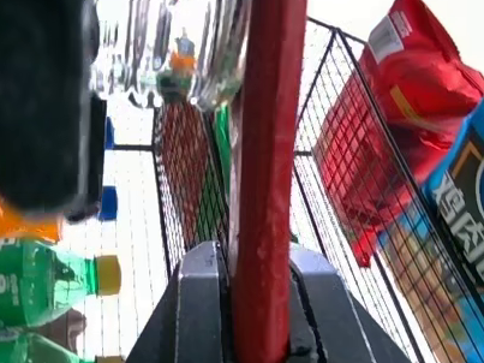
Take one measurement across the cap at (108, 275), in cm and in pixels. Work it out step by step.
Real size ≈ 2.8 cm
Edges: (106, 255), (110, 294)
Apparent size = √((110 − 106)² + (294 − 255)²) = 39 px
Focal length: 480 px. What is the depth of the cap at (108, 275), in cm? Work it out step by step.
Distance = focal length × real size / apparent size = 480 × 2.8 / 39 = 34.5 cm
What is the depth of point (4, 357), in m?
0.28
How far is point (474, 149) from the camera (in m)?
0.27
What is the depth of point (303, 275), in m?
0.08
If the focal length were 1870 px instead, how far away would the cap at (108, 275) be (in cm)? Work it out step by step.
Distance = focal length × real size / apparent size = 1870 × 2.8 / 39 = 134.3 cm
